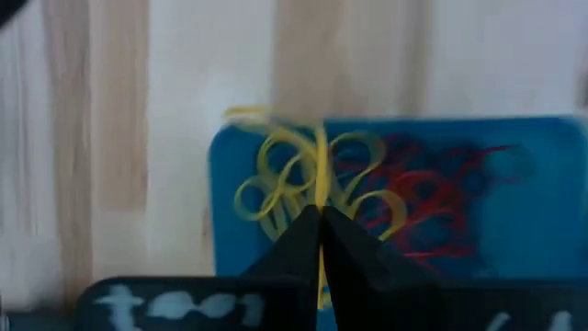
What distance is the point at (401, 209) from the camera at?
Somewhere near 8.1 in.
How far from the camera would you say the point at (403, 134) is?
Somewhere near 8.0 in.
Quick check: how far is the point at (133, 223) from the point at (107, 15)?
I'd say 5.9 in.
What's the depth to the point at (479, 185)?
I'd estimate 8.1 in.
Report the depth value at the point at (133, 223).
Roughly 8.8 in.
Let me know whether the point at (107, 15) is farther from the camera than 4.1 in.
Yep.
